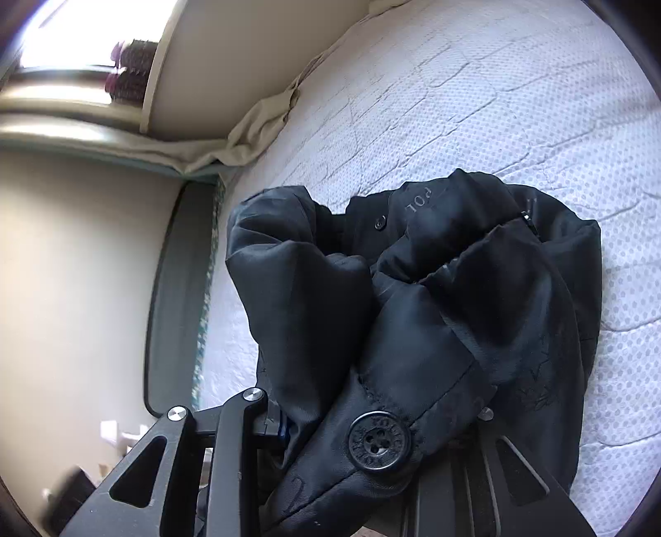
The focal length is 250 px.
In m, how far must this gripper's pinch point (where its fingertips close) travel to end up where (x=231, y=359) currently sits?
0.47

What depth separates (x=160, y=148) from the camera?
2.418 ft

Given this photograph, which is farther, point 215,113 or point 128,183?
point 128,183

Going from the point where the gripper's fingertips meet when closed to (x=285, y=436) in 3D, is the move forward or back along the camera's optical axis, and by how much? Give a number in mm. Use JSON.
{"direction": "back", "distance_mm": 62}

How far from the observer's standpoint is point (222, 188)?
42.19 inches

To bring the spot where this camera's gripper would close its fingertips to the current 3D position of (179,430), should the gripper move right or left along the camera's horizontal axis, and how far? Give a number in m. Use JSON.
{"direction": "left", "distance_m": 0.043}

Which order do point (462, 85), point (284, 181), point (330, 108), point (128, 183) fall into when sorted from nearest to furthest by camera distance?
point (462, 85), point (330, 108), point (284, 181), point (128, 183)

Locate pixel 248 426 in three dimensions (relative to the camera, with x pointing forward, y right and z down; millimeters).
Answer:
(66, -24, 44)

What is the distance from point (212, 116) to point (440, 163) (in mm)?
921

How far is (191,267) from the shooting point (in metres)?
1.01

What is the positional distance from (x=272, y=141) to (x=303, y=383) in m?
0.74

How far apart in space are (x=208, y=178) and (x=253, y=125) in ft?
1.70

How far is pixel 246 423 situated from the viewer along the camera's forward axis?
0.218 ft

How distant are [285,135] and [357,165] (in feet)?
1.27

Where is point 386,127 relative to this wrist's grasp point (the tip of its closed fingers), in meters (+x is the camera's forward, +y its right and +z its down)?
(0.128, 0.069, -0.221)

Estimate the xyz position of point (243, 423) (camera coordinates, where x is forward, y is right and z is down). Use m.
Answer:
(0.064, -0.025, 0.042)

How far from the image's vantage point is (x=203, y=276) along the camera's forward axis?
1026mm

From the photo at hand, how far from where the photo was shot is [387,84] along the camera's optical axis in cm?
26.9

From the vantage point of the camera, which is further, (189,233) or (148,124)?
(189,233)

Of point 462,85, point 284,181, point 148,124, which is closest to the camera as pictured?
point 462,85

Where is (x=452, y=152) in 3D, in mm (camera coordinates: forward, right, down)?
(176, 106, -110)

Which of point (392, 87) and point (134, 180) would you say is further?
point (134, 180)

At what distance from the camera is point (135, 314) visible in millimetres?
857

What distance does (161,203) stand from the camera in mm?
989

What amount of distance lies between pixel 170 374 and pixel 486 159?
115.2 cm

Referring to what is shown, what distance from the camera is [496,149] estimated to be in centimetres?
14.1

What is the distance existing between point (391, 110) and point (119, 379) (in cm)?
124.8
